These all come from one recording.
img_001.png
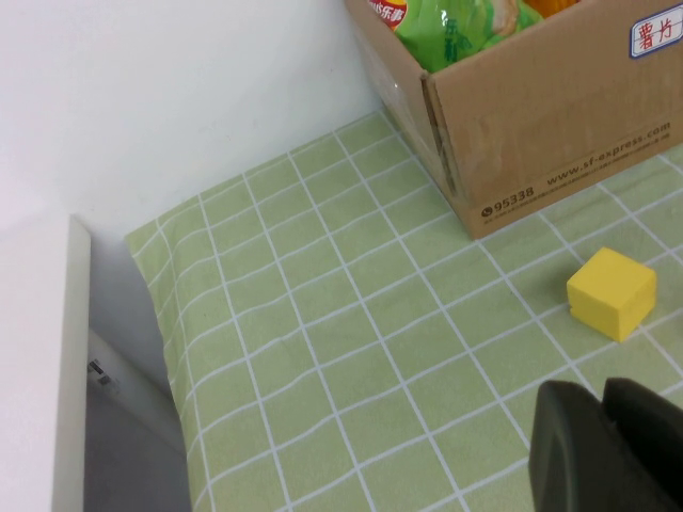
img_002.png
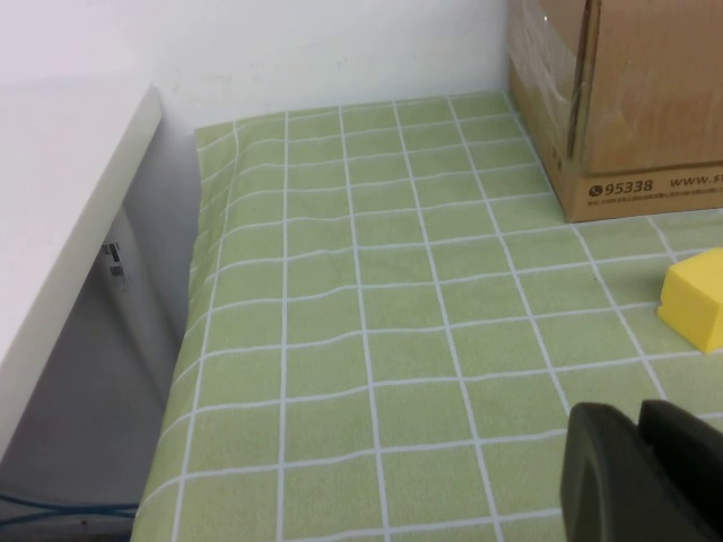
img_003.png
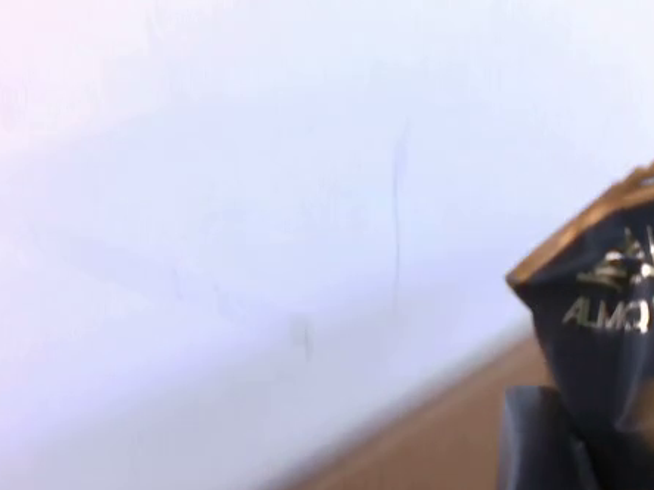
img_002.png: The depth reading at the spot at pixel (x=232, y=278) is 45 centimeters.
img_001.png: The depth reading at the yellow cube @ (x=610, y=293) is 38 centimeters.
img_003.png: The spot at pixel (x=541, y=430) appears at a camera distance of 10 centimeters.
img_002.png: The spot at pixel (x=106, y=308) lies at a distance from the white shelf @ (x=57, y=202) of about 28 centimeters.
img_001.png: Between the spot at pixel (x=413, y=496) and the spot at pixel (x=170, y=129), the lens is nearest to the spot at pixel (x=413, y=496).
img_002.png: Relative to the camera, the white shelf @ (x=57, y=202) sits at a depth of 48 centimeters.
